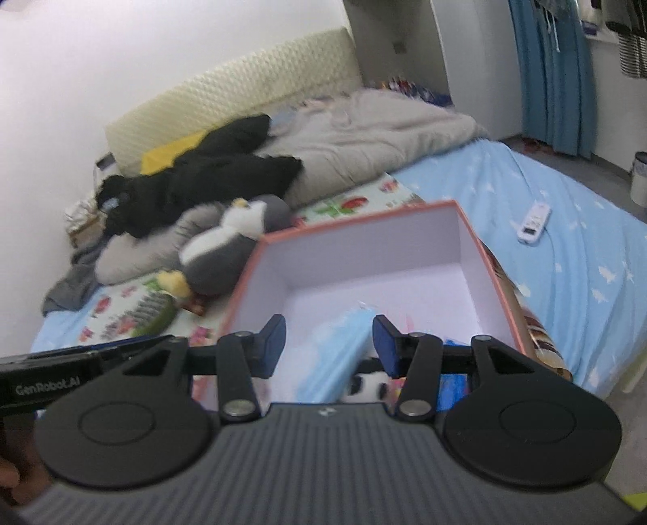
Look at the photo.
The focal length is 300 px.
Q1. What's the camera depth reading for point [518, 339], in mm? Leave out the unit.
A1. 211

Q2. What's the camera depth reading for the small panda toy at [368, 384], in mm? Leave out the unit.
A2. 284

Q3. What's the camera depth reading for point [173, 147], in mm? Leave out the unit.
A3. 1695

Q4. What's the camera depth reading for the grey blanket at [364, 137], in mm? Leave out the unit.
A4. 872

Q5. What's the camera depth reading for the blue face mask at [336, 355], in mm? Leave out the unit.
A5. 306

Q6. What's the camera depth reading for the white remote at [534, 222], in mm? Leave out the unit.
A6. 459

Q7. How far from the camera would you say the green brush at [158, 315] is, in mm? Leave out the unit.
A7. 532

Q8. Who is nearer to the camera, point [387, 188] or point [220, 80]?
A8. point [387, 188]

